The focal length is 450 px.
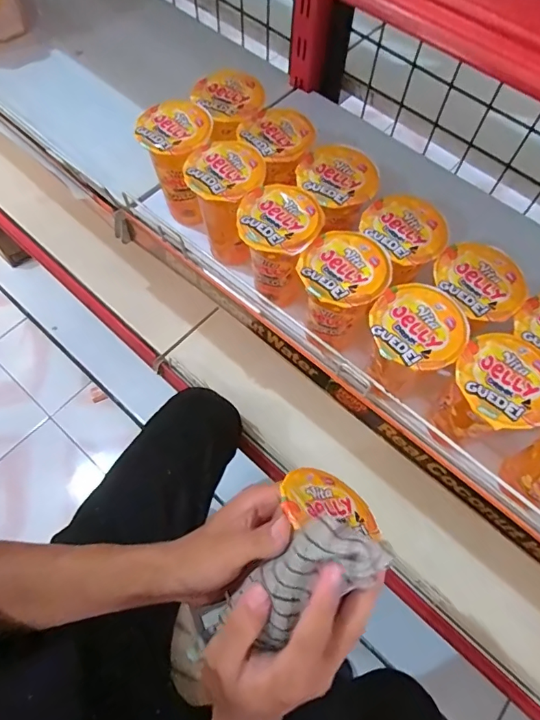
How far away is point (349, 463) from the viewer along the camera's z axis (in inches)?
31.52

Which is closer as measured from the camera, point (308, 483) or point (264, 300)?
point (308, 483)

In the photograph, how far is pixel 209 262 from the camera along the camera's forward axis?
46.8 cm

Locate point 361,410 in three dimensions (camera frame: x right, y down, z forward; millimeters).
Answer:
(88, 49, 433)

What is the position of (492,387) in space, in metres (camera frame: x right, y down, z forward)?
(0.155, 0.019, 0.313)

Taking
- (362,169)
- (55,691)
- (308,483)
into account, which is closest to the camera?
(308,483)

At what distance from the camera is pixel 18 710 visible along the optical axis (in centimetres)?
47.0

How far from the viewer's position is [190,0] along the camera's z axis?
0.722 meters

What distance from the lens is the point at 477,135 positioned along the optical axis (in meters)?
0.532

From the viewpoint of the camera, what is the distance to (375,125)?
62.0cm

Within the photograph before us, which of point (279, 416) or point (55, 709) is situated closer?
point (55, 709)

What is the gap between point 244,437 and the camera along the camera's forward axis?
0.739 meters

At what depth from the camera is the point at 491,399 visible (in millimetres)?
309

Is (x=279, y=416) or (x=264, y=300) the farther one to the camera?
(x=279, y=416)

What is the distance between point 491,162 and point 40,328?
1.119 m

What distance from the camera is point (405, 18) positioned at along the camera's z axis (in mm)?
236

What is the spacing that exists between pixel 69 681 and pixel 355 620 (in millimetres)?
409

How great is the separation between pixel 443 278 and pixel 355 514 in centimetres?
19.2

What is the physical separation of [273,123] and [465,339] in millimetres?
271

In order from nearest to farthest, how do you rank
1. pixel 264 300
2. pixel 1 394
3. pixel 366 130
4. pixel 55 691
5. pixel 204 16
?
1. pixel 264 300
2. pixel 55 691
3. pixel 366 130
4. pixel 204 16
5. pixel 1 394

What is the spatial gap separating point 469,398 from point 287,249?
17.7 cm

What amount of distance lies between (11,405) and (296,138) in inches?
44.34

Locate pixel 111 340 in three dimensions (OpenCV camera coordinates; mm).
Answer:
(-428, -53, 1212)
